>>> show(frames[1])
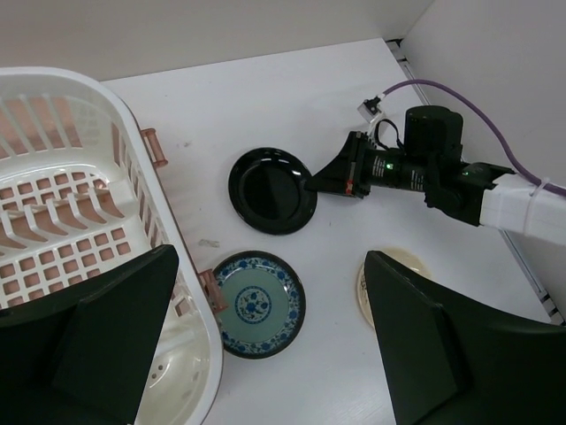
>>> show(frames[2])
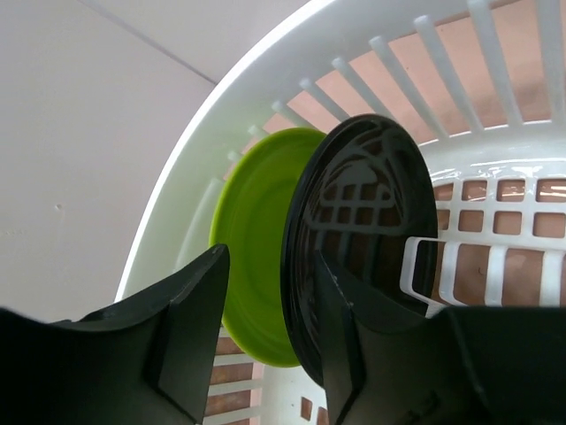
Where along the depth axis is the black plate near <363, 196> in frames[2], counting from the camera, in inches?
7
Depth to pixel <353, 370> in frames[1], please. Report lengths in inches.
20
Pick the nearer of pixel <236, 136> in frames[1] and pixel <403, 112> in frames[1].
pixel <236, 136> in frames[1]
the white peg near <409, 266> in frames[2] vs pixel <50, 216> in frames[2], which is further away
pixel <50, 216> in frames[2]
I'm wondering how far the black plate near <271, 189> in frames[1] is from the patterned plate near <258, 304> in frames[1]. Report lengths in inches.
7
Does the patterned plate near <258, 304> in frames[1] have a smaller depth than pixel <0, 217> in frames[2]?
No
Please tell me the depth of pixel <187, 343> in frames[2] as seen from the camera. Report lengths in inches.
4
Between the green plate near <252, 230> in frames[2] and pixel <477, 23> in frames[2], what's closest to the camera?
pixel <477, 23> in frames[2]
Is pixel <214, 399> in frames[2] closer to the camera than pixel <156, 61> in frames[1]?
Yes
